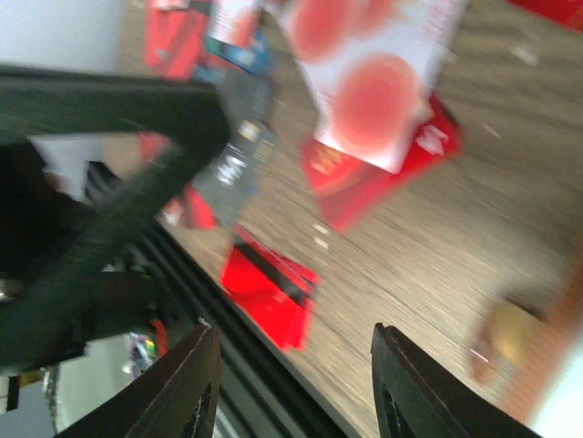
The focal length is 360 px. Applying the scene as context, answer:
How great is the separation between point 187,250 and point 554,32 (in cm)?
29.4

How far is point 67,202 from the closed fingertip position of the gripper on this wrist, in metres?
0.083

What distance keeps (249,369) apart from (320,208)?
13.6 cm

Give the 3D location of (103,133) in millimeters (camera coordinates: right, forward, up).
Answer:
(-39, 74, 18)

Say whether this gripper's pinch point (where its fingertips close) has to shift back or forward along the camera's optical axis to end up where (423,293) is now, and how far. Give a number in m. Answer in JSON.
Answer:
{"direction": "forward", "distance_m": 0.074}

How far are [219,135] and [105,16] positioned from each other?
21.37 inches

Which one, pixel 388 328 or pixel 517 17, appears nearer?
pixel 388 328

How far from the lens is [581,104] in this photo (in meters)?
0.127

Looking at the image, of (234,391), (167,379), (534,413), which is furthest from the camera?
(234,391)

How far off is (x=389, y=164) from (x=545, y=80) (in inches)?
2.76

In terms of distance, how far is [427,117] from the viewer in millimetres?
166

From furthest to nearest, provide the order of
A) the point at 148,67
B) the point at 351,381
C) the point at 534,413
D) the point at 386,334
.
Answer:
the point at 148,67 > the point at 351,381 > the point at 534,413 > the point at 386,334

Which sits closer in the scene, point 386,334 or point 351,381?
point 386,334

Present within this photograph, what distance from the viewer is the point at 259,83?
24.8cm

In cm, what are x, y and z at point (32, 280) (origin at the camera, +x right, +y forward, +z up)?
(-6.1, 8.3, -1.5)

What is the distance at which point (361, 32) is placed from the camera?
7.52 inches

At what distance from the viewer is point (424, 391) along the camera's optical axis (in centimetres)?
6.3

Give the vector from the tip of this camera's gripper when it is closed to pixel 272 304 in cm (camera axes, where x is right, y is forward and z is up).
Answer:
(-1.3, 15.0, -2.4)

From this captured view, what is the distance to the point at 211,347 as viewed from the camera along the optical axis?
9.3 centimetres

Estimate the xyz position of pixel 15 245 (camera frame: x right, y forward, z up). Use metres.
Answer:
(-0.068, 0.086, -0.007)

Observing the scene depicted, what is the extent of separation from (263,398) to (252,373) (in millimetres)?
18

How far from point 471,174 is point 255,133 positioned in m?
0.149

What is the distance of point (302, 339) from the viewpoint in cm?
22.6

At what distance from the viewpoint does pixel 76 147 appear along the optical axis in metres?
0.546

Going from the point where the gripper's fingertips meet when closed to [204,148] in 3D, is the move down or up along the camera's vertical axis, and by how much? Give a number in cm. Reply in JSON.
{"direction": "up", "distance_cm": 5.1}

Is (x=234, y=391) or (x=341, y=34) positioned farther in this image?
(x=234, y=391)

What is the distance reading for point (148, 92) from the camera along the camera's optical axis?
0.075 m
